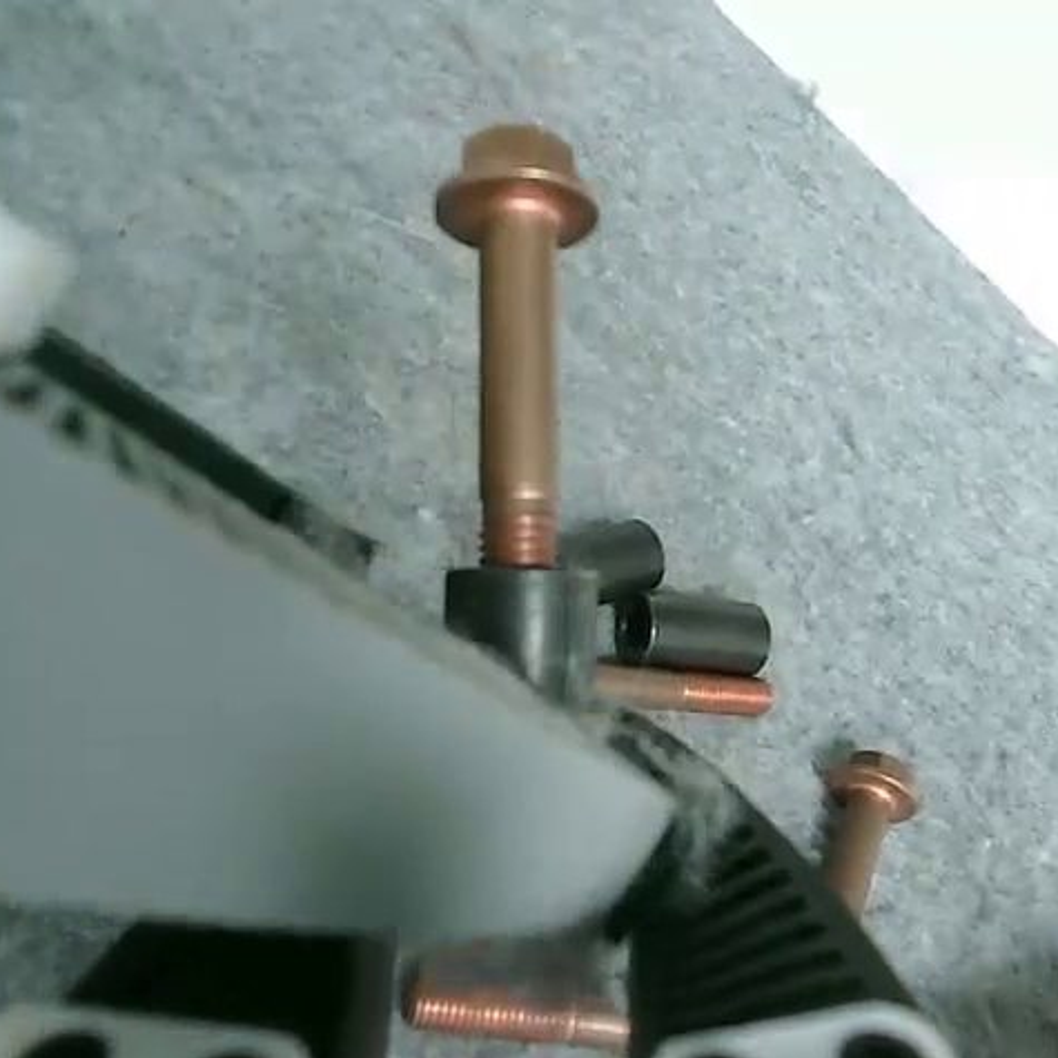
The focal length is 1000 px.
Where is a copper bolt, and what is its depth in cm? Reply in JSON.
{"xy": [515, 201], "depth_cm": 11.1}
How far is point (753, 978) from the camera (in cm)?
8.3
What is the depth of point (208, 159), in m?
0.26
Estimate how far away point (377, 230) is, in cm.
27.0
